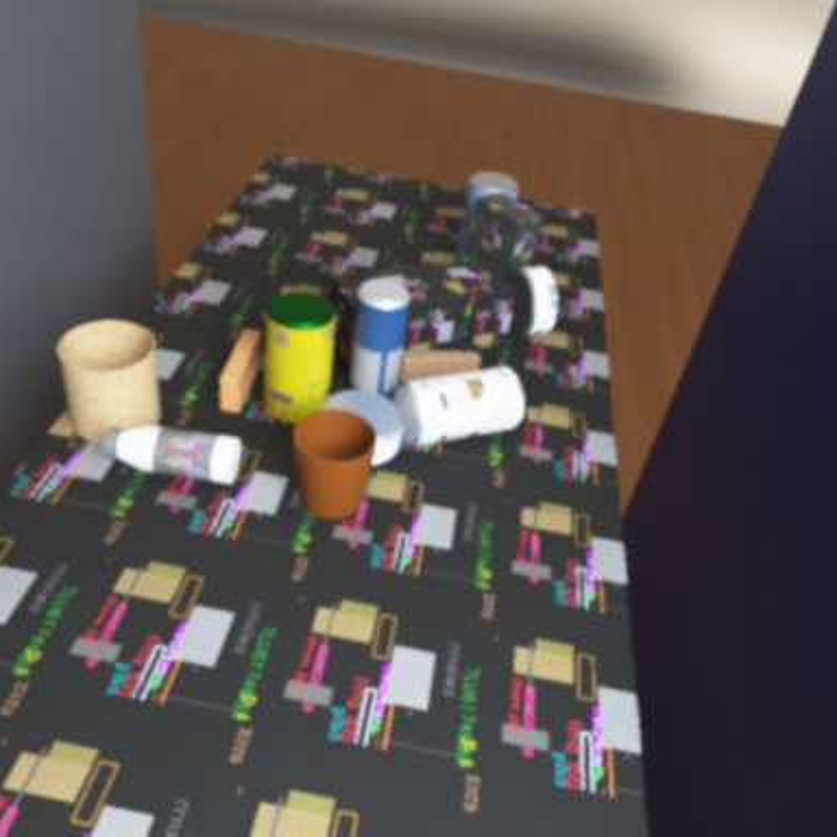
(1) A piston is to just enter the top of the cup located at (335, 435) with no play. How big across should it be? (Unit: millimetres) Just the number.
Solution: 68
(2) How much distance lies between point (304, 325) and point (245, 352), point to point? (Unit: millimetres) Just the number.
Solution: 118
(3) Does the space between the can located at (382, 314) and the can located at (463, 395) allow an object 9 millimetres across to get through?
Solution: yes
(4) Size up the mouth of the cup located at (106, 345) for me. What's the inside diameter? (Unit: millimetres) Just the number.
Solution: 82
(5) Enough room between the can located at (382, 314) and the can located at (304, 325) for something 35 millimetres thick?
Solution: no
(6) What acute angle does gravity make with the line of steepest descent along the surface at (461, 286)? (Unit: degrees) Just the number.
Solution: 88
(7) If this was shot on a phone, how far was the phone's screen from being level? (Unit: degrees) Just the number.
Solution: 52
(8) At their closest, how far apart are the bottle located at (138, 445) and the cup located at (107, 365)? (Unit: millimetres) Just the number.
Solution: 8
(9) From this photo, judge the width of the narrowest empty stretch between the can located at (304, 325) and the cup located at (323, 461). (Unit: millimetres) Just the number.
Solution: 67
